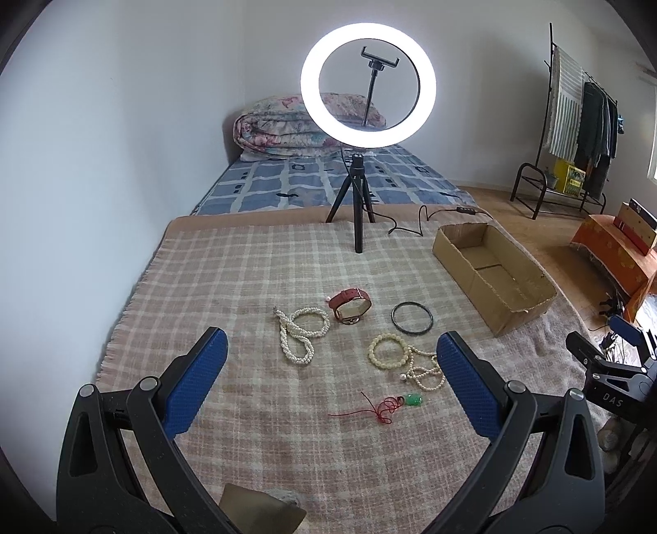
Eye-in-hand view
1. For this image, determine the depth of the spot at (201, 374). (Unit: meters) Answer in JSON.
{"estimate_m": 0.081}
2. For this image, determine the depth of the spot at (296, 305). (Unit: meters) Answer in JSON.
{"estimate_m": 0.412}
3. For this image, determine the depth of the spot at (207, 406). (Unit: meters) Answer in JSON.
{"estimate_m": 0.260}
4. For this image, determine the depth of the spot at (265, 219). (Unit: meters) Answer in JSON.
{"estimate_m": 0.638}
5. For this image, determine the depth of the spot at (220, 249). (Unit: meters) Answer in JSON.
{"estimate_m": 0.529}
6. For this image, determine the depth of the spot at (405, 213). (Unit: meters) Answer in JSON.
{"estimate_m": 0.683}
